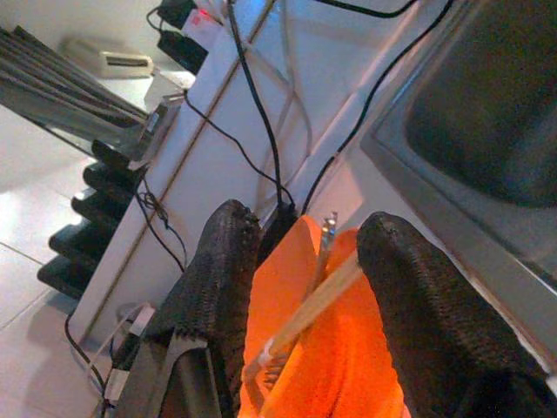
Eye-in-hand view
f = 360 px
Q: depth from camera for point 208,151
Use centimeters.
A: Point 208,151 sits about 53.4cm away.
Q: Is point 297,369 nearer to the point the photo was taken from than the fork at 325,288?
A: nope
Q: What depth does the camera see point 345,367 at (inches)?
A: I'd estimate 8.2in.
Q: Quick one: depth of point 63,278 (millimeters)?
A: That's 707mm.
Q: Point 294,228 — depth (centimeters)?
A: Point 294,228 sits about 28.5cm away.
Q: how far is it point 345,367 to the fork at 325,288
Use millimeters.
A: ~85mm
